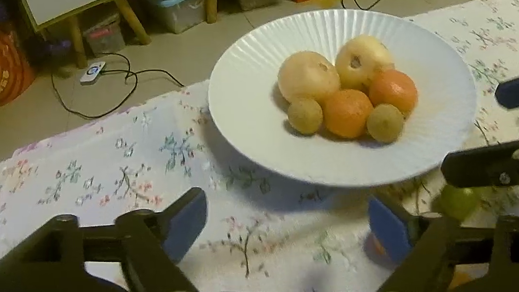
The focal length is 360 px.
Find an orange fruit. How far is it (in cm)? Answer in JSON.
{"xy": [348, 109], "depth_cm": 25.3}
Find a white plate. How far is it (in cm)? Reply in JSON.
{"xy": [246, 102], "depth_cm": 28.1}
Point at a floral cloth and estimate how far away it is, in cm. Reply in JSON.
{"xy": [273, 235], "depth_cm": 21.2}
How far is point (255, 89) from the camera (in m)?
0.295
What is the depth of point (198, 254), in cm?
20.2
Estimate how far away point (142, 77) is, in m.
0.937
